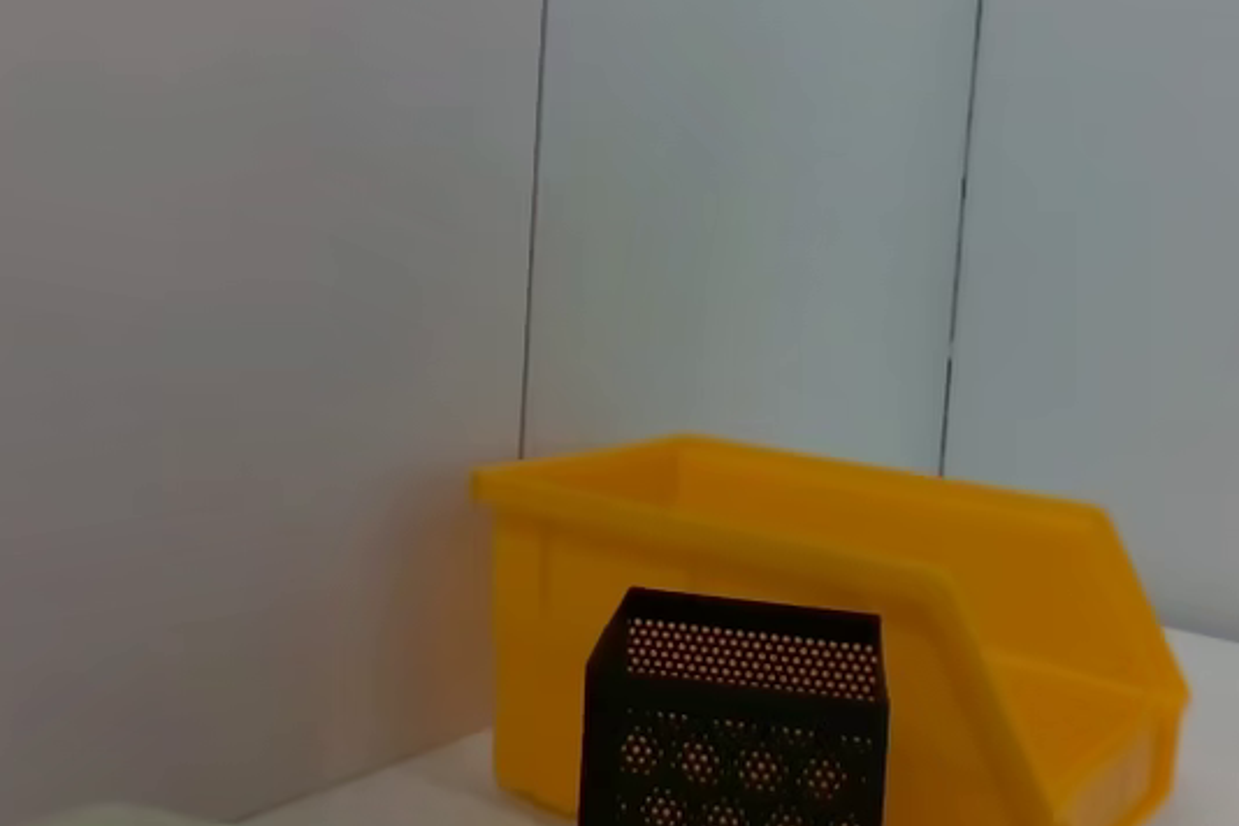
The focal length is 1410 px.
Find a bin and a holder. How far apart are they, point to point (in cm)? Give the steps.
Bin: at (794, 544), depth ≈ 42.7 cm
Holder: at (736, 738), depth ≈ 33.2 cm
Difference across the image ≈ 4.1 cm
Depth difference = 42.7 - 33.2 = 9.5 cm
Straight-line distance = √(difference across the image² + depth difference²) = √(4.1² + 9.5²) = 10.3 cm
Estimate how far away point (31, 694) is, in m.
0.412
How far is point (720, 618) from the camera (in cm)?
39.9
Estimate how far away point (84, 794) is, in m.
0.429
